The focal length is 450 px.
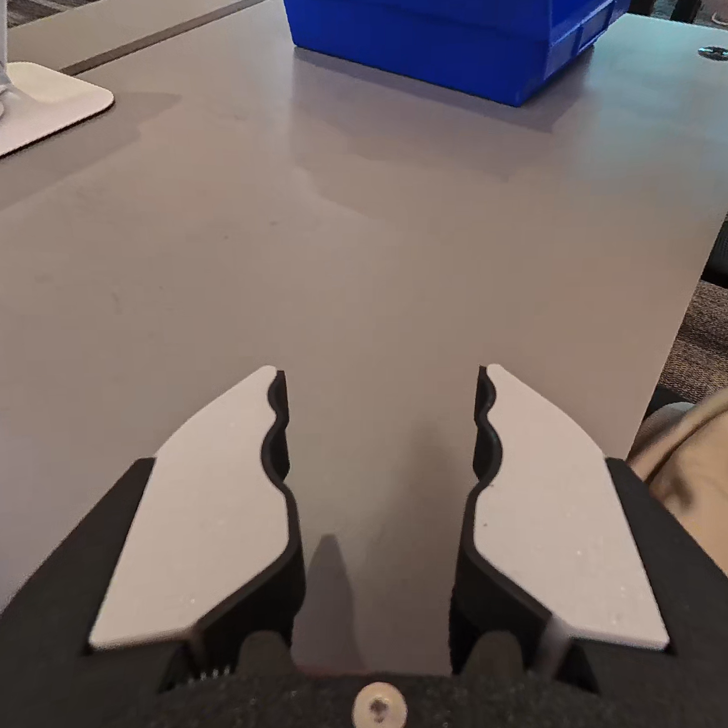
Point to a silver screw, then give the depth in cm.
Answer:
[379, 712], 4.8 cm

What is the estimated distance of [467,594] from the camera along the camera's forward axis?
71mm

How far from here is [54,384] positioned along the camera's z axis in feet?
0.763

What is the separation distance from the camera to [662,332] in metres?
0.235

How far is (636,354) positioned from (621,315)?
0.093 feet

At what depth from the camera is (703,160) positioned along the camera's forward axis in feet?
1.118

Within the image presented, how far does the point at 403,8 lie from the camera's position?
41.0 centimetres

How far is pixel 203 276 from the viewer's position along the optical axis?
11.04 inches

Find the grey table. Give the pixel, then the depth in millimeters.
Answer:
[373,227], 305 millimeters

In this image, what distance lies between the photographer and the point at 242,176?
0.352 meters

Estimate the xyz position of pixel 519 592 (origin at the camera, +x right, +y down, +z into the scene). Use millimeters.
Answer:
(23, 34, 61)

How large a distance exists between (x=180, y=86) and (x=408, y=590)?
49.2 centimetres

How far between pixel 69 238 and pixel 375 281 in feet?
0.669

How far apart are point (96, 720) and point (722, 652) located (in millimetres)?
78

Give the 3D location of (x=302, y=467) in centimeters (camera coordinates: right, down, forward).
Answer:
(-2.6, 4.7, 19.5)

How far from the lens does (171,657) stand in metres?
0.056
